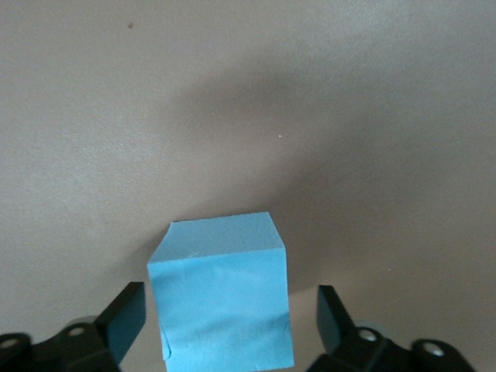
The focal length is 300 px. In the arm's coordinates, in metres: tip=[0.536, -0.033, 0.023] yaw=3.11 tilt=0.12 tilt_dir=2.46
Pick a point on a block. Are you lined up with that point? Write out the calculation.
Block: at (220, 303)
Going straight down, the gripper lands at: (231, 302)
Offset right in the picture ≈ -0.006 m
Offset up in the picture ≈ 0.020 m
Picture right, in the arm's axes = (cos(yaw), sin(yaw)) = (cos(3.11), sin(3.11)) = (-1.000, 0.032)
Picture up, in the arm's axes = (-sin(yaw), cos(yaw)) = (-0.032, -1.000)
Move = offset right × picture right + offset up × picture up = -0.006 × (-1.000, 0.032) + 0.020 × (-0.032, -1.000) = (0.005, -0.020) m
New position = tip + move = (0.536, -0.033) + (0.005, -0.020) = (0.541, -0.053) m
Distance to move = √(0.005² + (-0.020)²) = 0.021 m
Lined up (within 0.02 m)? 0.021 ≥ 0.02, so no
